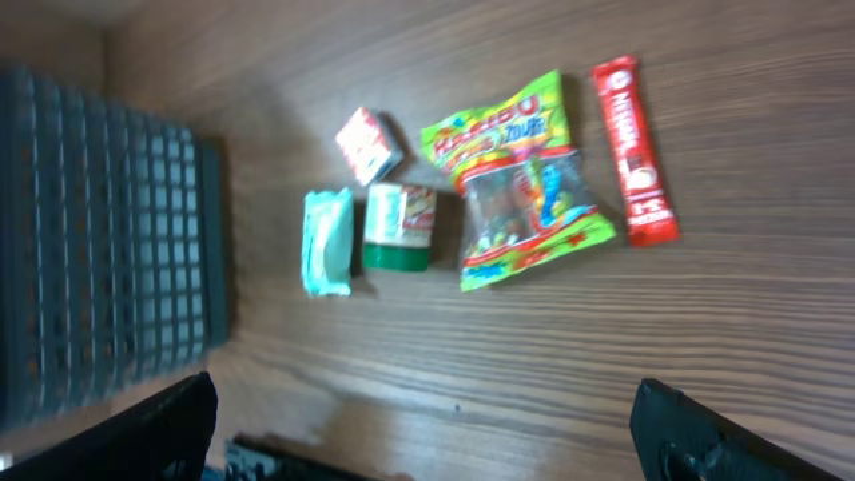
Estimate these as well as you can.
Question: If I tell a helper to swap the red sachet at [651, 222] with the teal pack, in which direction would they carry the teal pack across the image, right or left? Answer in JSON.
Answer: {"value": "right"}

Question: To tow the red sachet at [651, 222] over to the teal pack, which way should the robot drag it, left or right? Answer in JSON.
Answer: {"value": "left"}

